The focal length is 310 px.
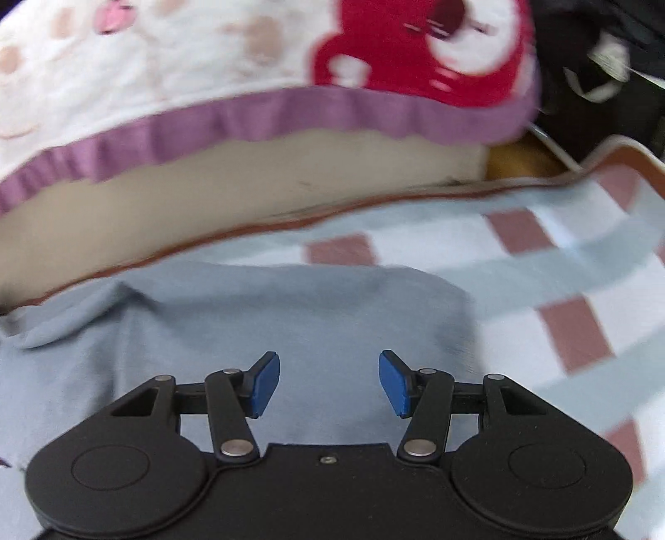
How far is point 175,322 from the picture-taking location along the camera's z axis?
0.877 feet

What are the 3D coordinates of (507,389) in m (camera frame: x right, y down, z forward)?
(0.053, 0.031, 0.080)

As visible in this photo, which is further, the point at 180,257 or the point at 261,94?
the point at 180,257

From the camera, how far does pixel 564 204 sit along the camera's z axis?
11.96 inches

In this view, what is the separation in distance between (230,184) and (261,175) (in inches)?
1.28

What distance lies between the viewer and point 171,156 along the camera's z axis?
22.4 centimetres

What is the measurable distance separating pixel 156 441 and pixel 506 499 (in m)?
0.07

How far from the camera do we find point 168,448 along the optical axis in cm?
5.1

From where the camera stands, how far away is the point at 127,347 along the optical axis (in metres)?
0.26

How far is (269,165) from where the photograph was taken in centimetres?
28.3

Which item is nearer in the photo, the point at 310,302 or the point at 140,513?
the point at 140,513

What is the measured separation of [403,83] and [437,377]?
0.24 metres

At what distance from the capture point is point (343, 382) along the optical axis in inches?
8.64

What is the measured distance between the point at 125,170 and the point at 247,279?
0.514ft

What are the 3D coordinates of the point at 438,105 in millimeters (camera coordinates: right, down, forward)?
(93, -157, 230)

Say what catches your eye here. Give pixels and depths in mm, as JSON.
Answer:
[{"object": "checked blanket", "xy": [561, 283], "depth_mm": 249}]

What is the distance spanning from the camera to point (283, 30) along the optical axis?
0.17 meters

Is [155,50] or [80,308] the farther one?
[80,308]
